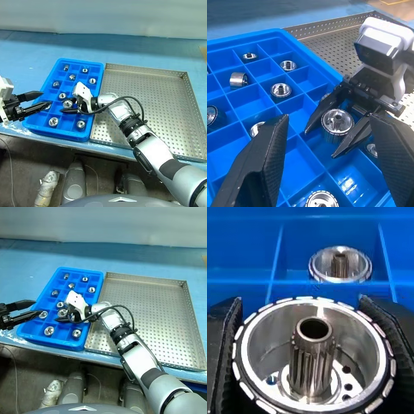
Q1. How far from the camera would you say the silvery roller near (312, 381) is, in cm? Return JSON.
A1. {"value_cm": 7.5}

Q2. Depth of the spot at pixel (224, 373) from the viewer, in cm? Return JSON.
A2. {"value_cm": 6.6}

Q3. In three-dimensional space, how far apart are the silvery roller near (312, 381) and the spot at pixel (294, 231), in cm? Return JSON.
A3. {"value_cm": 13.2}

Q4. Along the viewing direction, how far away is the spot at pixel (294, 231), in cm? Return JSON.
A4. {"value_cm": 19.2}

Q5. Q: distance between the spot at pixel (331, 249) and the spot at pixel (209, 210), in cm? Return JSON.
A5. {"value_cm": 7.3}

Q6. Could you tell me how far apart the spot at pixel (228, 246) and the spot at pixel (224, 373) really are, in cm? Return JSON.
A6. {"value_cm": 14.3}

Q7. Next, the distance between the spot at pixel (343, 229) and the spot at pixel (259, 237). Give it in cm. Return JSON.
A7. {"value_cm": 4.8}

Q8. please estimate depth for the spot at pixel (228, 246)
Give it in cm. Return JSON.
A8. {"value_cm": 19.6}

